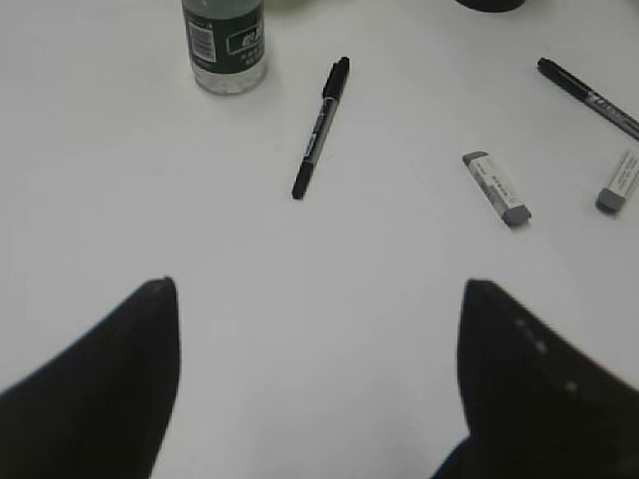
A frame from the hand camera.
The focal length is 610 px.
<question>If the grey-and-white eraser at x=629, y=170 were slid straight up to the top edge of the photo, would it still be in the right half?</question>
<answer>Yes</answer>
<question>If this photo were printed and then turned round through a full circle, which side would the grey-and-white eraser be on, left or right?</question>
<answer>Right</answer>
